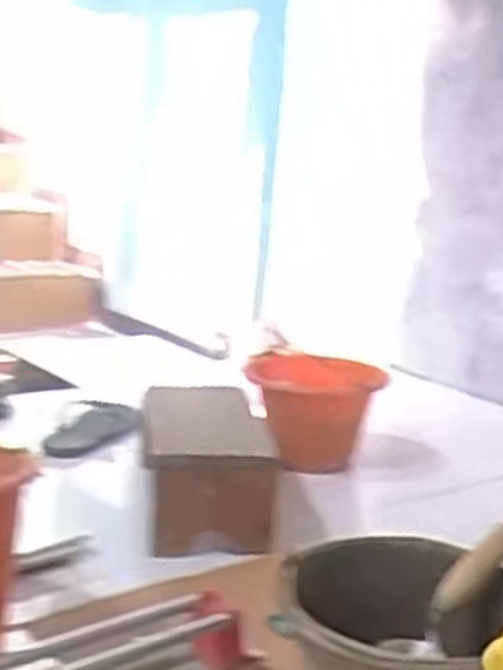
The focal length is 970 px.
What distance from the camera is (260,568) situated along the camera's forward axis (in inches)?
46.48

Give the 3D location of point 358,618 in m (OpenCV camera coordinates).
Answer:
(0.107, 0.285, 0.952)

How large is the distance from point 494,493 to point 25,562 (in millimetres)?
852

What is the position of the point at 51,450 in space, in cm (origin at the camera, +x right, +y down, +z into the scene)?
(-33.4, 19.6, 164.8)

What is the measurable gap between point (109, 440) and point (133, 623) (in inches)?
30.59

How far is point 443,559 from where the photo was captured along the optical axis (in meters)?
0.980

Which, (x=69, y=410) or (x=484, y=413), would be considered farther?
(x=484, y=413)

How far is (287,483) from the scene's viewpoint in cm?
160.1

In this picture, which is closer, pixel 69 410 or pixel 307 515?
pixel 307 515

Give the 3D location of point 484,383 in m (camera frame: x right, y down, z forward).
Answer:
(0.543, 0.113, 2.215)

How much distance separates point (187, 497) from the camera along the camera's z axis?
1286 millimetres

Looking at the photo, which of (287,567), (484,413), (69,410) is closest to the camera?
(287,567)

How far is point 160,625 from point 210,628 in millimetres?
56

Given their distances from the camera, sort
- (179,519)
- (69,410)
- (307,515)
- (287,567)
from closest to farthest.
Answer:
(287,567) < (179,519) < (307,515) < (69,410)

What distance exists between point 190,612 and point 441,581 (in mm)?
262

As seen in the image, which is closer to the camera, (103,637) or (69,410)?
(103,637)

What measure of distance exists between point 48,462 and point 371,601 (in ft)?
2.772

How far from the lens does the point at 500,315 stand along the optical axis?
87.19 inches

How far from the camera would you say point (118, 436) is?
5.710ft

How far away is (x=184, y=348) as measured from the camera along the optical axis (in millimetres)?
2699

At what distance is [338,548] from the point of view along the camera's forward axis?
955 mm

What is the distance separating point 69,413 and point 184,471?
661 millimetres

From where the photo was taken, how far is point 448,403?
221.7 cm
